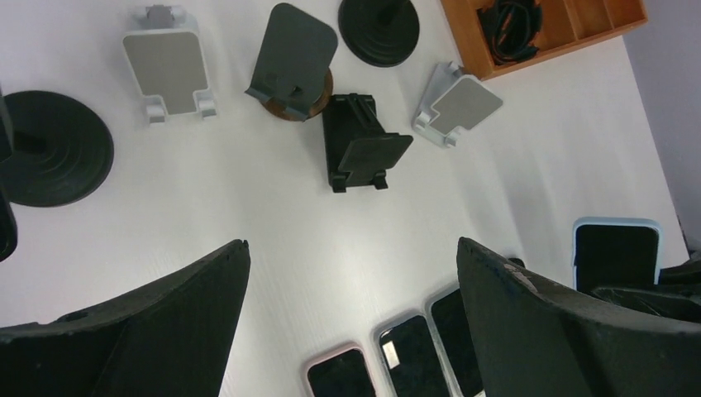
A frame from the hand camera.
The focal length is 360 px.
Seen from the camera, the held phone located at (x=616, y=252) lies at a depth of 37 centimeters.
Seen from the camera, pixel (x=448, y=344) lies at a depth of 47 centimeters.
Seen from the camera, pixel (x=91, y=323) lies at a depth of 7 centimeters.
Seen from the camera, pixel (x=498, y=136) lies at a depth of 53 centimeters.
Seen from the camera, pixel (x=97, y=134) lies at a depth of 35 centimeters.
